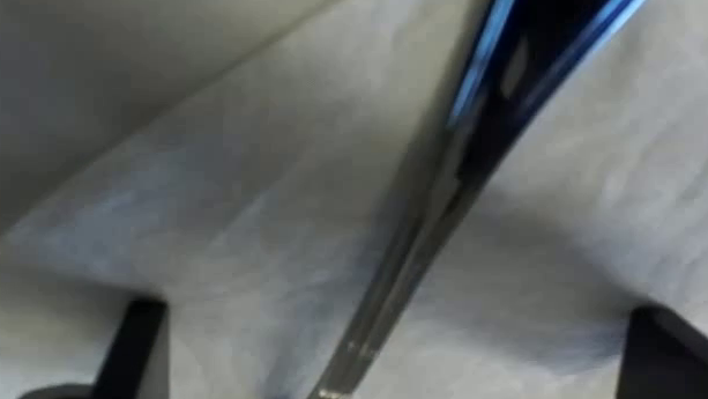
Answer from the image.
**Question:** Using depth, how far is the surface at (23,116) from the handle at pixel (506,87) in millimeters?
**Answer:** 70 mm

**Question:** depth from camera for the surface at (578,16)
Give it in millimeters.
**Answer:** 116 mm

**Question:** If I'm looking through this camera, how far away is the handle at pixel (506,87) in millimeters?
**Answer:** 123 mm

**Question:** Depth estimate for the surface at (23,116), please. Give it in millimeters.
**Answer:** 122 mm

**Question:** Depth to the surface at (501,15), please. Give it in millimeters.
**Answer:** 116 mm

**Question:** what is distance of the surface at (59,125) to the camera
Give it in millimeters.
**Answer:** 124 mm

